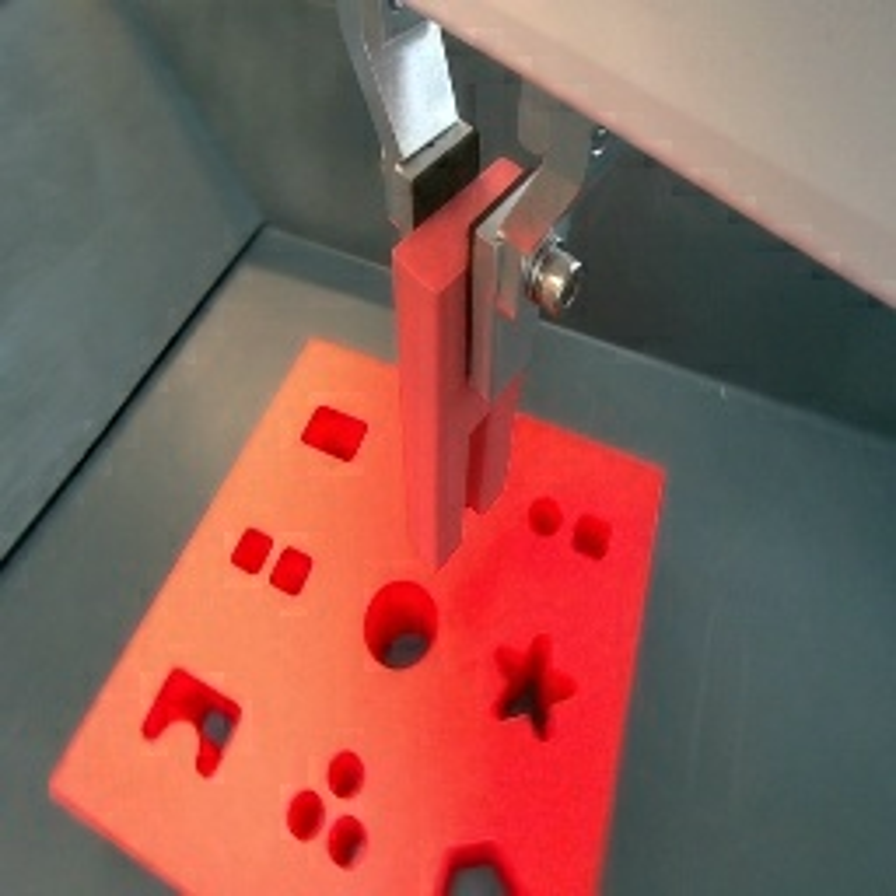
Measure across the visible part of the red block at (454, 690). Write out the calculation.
Real size ≈ 22.9 cm
Edges: (165, 584), (618, 751)
Size in pixels = √((618 - 165)² + (751 - 584)²) = 483 px
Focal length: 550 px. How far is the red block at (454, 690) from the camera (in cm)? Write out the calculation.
Depth = focal length · real size / size in pixels = 550 · 22.9 / 483 = 26.1 cm
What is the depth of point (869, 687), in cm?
29.3
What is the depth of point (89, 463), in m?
0.380
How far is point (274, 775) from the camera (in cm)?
23.7
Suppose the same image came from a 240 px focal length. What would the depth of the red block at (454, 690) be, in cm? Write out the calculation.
Depth = focal length · real size / size in pixels = 240 · 22.9 / 483 = 11.4 cm
